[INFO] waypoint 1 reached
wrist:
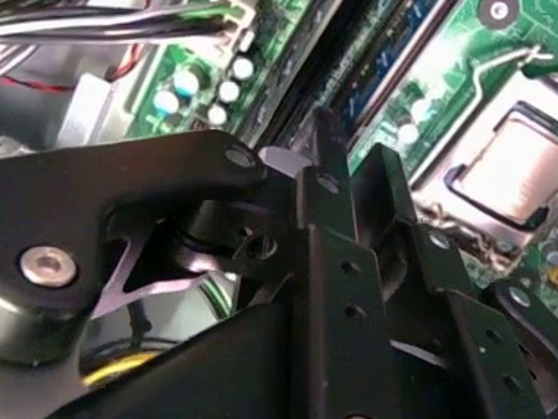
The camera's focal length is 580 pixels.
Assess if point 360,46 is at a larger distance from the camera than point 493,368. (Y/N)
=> Y
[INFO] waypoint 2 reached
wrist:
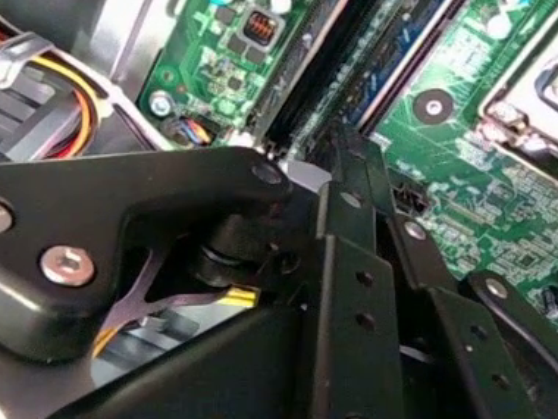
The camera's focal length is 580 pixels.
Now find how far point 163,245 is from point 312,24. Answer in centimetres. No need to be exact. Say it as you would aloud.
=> Eight centimetres
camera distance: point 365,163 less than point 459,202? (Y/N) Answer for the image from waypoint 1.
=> Y
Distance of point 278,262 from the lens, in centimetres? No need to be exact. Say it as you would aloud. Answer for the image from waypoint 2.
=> Eleven centimetres
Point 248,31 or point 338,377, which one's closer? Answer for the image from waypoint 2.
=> Point 338,377
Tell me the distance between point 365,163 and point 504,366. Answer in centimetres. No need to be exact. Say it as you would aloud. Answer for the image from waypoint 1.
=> Eight centimetres
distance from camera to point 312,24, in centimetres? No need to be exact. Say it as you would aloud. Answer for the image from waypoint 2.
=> Sixteen centimetres
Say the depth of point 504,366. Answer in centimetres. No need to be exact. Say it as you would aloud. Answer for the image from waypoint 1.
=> Nine centimetres
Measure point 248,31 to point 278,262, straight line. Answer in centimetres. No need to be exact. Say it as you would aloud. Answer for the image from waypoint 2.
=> Eight centimetres
